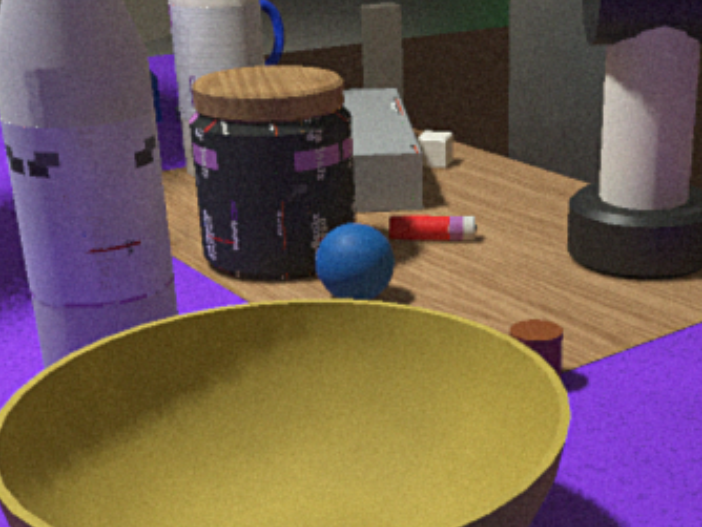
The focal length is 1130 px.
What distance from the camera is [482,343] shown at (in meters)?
0.394

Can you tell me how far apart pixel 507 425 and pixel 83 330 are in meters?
0.198

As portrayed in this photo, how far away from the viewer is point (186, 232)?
0.698m

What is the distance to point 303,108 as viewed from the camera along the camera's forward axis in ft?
1.920

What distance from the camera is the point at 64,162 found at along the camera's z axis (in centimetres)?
46.0

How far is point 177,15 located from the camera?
0.775 meters

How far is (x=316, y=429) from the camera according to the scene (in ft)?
1.374

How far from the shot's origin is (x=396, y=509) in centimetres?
38.7

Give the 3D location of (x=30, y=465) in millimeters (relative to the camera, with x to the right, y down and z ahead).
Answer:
(-98, 62, 355)

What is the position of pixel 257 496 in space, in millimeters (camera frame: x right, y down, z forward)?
(-33, 82, 400)

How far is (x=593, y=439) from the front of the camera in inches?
17.13

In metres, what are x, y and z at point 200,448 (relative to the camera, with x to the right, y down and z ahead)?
(-0.054, 0.066, 0.409)

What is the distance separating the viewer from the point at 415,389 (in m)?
0.413
